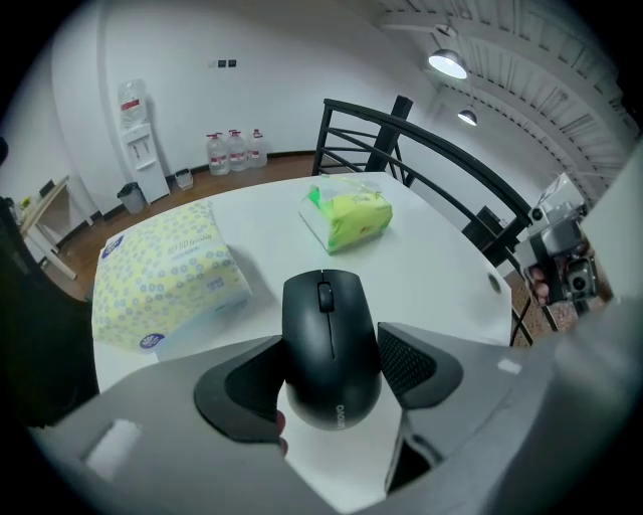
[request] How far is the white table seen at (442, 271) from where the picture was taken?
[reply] 26.0 cm
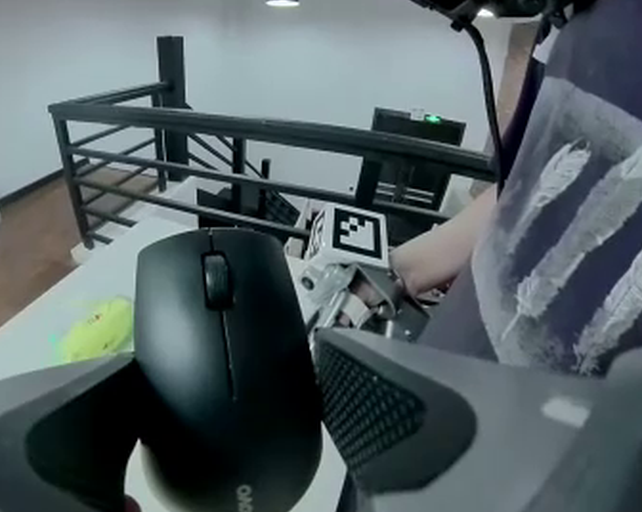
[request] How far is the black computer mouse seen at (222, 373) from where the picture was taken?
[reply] 9.6 cm
